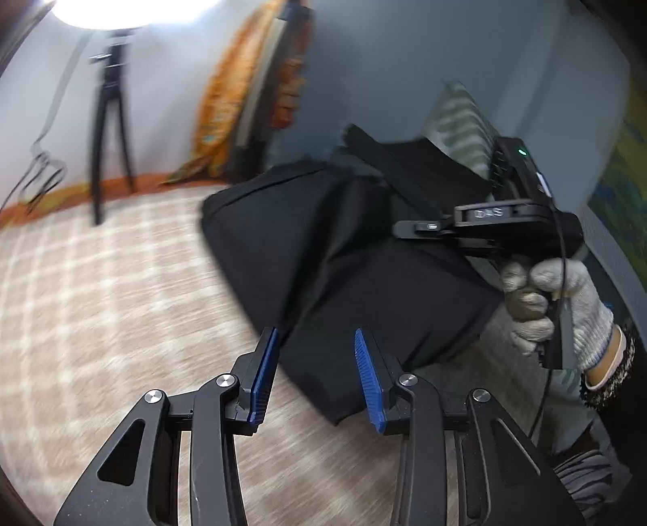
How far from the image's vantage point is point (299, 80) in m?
0.266

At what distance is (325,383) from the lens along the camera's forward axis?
15.9cm

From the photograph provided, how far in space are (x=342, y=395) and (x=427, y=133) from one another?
2.186ft

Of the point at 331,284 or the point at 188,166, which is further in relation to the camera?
the point at 188,166

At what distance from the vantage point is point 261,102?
25.9cm

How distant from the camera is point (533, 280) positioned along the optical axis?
0.429 ft

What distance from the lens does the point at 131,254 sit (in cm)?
18.2

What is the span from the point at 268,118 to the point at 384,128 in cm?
32.6

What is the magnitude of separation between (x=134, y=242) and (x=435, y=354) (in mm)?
284

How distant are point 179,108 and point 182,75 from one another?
4.9 centimetres

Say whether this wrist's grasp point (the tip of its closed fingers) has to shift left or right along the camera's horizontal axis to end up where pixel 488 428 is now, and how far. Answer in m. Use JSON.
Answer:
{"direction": "right", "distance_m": 0.048}

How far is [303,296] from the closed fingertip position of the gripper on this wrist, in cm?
6.6

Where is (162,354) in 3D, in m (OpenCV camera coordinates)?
(-0.106, 0.058, 0.138)

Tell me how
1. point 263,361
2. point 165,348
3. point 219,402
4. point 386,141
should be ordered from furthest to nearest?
point 386,141 > point 165,348 > point 263,361 > point 219,402

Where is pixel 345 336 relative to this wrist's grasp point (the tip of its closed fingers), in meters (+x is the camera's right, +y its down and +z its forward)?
(0.019, 0.014, 0.047)

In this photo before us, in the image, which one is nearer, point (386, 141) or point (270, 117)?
point (270, 117)

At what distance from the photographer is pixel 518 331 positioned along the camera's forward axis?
144 millimetres

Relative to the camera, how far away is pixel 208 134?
27.9 cm

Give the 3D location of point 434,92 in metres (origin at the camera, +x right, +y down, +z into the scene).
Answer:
(0.300, -0.459, 0.477)

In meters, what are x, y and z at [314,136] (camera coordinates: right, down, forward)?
(-0.009, -0.251, 0.426)

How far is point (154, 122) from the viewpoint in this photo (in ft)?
0.786

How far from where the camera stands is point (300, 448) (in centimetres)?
12.7

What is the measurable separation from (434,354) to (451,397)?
11.3cm

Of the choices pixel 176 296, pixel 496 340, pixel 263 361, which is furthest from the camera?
pixel 496 340

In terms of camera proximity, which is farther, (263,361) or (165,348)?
(165,348)

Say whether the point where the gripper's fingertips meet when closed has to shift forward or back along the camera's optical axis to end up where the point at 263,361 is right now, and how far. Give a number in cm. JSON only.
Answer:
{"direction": "back", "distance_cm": 4.1}

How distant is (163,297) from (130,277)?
0.130 feet
